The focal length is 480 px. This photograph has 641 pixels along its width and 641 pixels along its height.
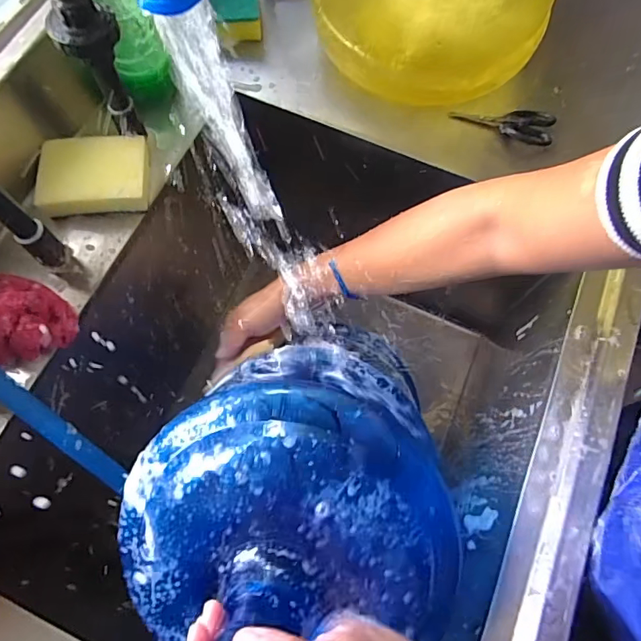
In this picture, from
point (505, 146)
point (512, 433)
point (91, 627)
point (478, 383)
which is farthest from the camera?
point (478, 383)

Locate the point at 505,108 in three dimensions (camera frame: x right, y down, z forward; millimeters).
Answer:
(204, -234, 527)

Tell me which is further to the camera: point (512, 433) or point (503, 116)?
point (503, 116)

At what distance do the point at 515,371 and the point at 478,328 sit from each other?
28.6 cm

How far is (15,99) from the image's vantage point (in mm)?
464

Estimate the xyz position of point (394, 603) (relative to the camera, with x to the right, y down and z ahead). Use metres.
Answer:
(0.048, 0.183, 0.309)

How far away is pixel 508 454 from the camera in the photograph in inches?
17.70

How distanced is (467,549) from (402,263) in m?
0.274

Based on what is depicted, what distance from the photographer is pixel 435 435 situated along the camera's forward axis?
29.42 inches

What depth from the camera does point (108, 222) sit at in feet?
1.598

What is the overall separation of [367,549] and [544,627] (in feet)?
0.562

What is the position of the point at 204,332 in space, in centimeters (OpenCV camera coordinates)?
(-17.9, 1.9, 73.7)

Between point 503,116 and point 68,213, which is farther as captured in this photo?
point 503,116

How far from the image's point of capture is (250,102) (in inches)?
20.90

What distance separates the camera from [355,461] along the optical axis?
31.8cm

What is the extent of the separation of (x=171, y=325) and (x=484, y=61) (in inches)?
18.90

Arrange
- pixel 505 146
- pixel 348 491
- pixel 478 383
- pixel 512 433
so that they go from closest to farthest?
1. pixel 348 491
2. pixel 512 433
3. pixel 505 146
4. pixel 478 383

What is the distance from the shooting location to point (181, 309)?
653 millimetres

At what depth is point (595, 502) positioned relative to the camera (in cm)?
39.2

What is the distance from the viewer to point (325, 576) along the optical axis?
0.303 meters

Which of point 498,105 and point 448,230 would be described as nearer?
point 448,230

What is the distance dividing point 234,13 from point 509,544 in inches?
23.44

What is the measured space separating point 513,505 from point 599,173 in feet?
0.885
